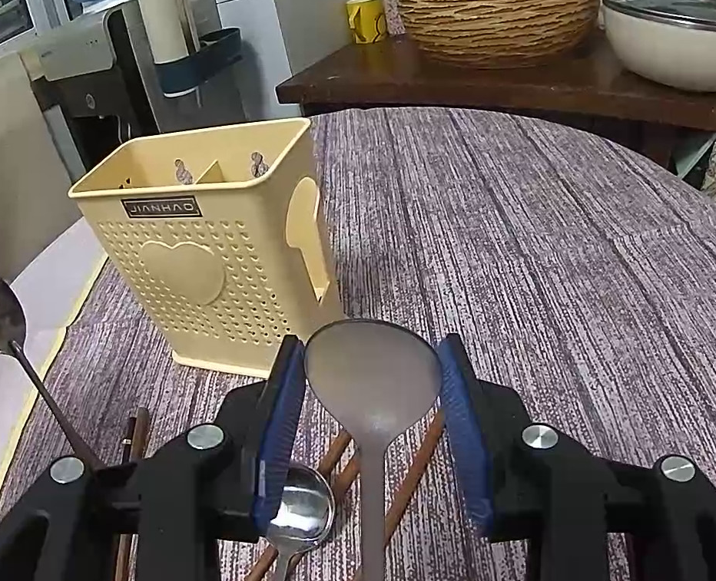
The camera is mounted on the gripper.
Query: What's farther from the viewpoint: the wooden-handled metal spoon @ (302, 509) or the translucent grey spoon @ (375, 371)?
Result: The wooden-handled metal spoon
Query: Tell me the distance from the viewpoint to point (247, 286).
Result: Approximately 10.0 inches
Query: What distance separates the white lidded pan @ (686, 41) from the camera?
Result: Approximately 17.6 inches
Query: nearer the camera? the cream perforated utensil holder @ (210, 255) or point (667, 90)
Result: The cream perforated utensil holder @ (210, 255)
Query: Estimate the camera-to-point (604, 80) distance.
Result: Approximately 23.5 inches
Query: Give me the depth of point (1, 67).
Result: Approximately 28.7 inches
